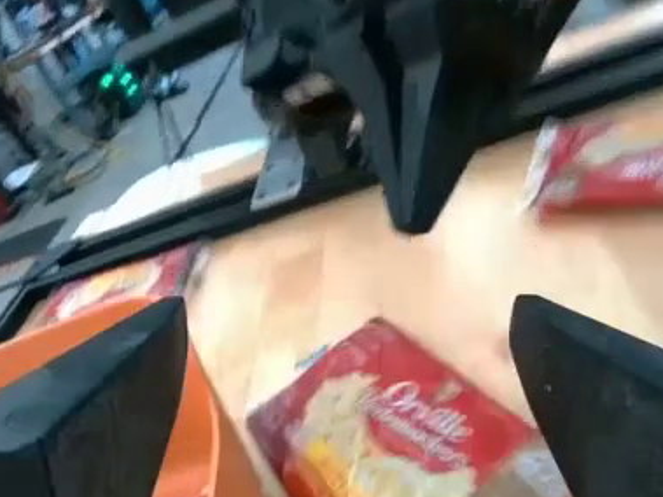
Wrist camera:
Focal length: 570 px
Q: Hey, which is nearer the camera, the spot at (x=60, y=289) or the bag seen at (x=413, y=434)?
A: The bag seen at (x=413, y=434).
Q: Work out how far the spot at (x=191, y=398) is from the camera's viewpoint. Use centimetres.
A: Roughly 27.9 cm.
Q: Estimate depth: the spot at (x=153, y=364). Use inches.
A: Roughly 3.4 in.
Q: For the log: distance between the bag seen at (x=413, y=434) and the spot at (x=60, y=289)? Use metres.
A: Roughly 0.427 m.
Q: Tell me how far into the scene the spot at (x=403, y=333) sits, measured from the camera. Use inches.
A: Roughly 13.6 in.
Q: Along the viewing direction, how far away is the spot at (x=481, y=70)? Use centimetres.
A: Roughly 19.8 cm.
